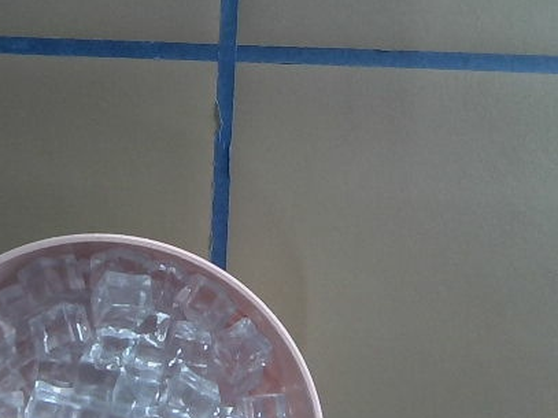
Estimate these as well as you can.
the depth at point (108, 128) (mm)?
363 millimeters
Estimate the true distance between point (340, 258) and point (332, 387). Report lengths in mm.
77 millimeters
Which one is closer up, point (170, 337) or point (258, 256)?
point (170, 337)
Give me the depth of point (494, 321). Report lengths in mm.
391 millimeters
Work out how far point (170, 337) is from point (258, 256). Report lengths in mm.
78 millimeters
